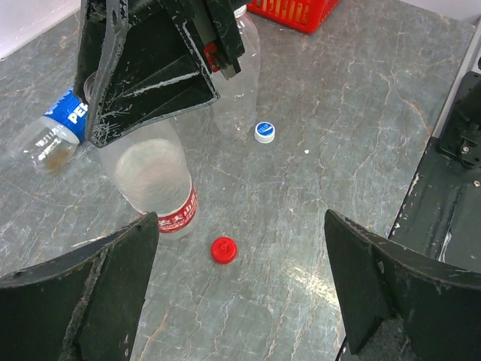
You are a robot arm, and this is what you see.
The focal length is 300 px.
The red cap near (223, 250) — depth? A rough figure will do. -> 36 centimeters
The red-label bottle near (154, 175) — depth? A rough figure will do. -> 23 centimeters
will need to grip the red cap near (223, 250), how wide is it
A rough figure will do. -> 3 centimeters
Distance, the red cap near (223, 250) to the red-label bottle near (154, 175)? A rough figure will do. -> 16 centimeters
